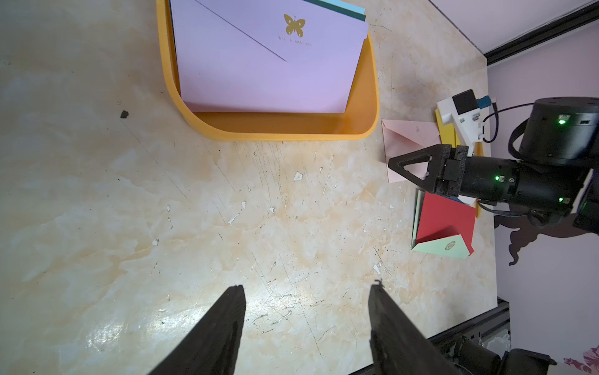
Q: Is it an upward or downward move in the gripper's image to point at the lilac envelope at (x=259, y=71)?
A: Up.
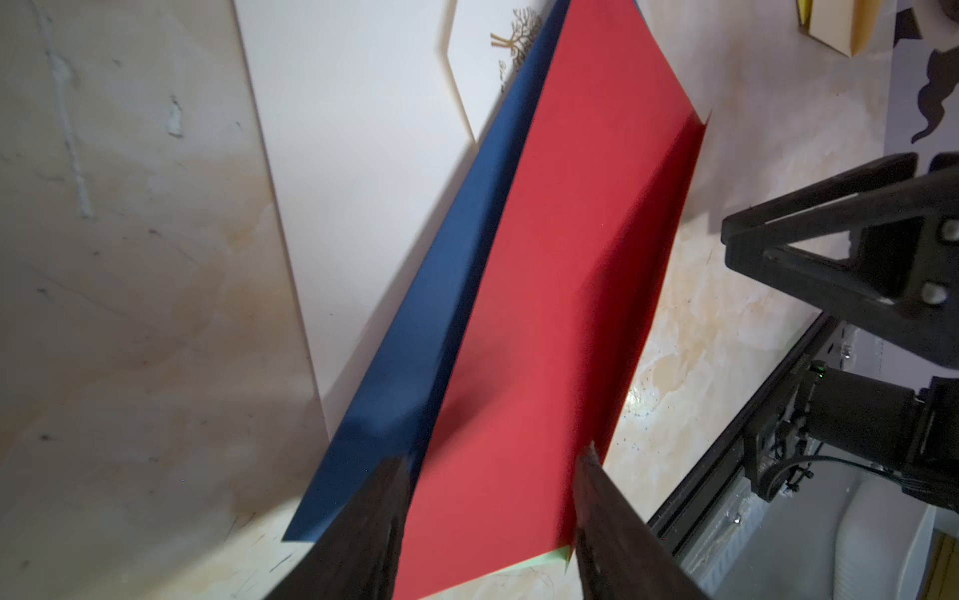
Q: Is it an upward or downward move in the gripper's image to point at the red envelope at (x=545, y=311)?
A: Up.
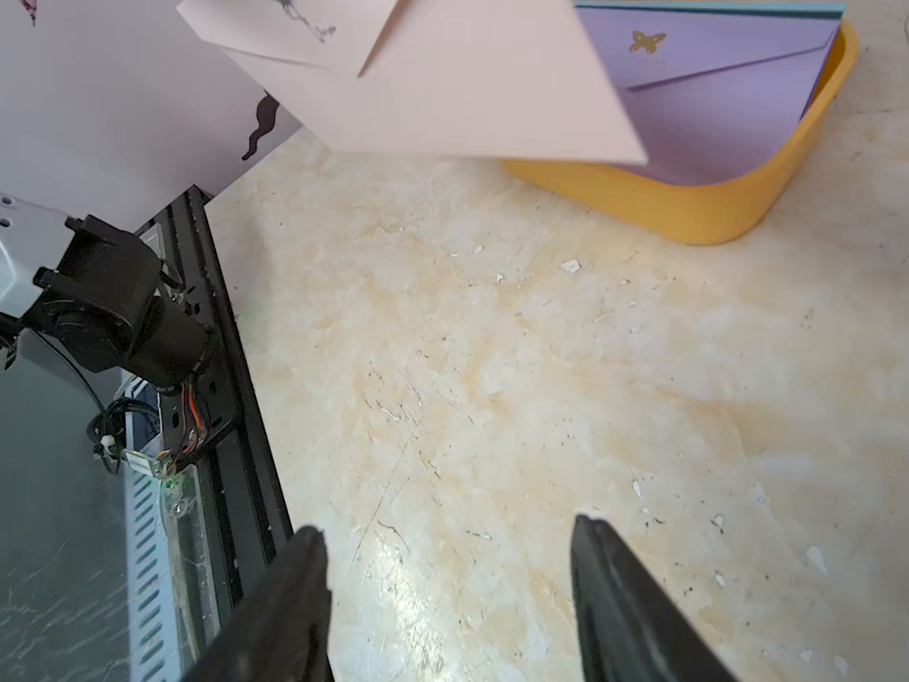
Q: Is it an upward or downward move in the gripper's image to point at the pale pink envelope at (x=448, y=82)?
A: Up.
